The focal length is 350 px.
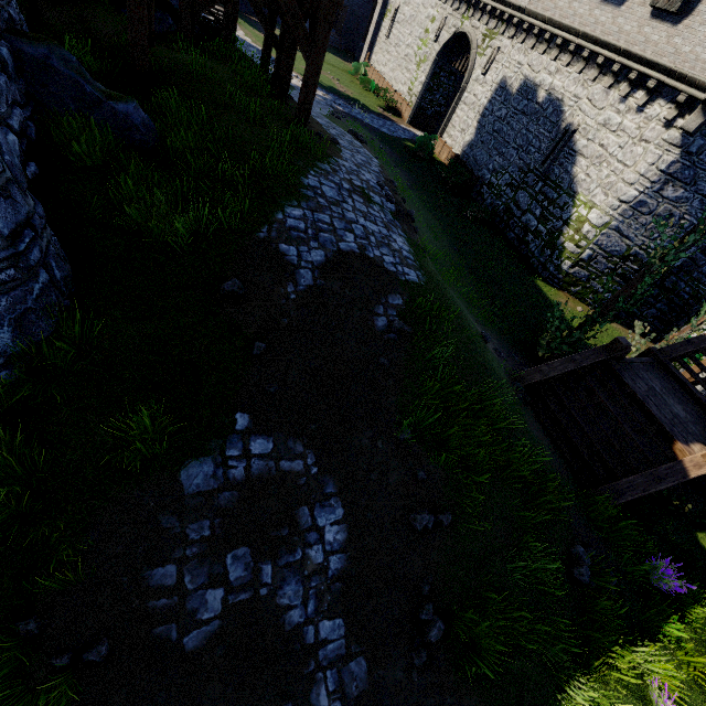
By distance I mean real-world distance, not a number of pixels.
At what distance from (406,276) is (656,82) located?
15185 mm

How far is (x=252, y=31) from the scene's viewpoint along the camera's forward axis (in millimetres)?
29391

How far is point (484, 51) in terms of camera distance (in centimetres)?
2189

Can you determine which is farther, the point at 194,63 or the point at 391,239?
the point at 194,63

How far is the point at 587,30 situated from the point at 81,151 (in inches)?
842

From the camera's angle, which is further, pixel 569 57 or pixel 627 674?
pixel 569 57

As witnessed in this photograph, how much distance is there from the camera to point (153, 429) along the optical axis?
444 centimetres

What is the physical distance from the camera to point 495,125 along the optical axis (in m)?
21.1

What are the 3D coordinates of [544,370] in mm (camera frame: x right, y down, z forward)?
(4880, 436, 9000)

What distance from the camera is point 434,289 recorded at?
7922 millimetres

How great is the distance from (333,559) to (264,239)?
5227mm

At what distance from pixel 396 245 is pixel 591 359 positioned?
578cm

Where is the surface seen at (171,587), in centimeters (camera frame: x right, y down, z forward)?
(-206, 266, 400)

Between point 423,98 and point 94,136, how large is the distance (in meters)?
29.2

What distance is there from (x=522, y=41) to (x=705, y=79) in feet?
35.4

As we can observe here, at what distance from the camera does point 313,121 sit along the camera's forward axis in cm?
1227

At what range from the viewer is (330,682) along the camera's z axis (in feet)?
13.9

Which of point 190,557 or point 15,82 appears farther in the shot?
point 15,82

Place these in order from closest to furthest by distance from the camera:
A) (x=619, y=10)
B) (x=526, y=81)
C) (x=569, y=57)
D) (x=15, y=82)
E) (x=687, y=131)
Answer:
(x=15, y=82), (x=687, y=131), (x=619, y=10), (x=569, y=57), (x=526, y=81)

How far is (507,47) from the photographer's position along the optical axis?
20.3 meters

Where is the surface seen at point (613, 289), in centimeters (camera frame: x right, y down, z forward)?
(1254, -305, 1697)

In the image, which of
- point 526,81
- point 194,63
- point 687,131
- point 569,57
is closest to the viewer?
point 194,63

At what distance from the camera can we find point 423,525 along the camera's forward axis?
5035mm
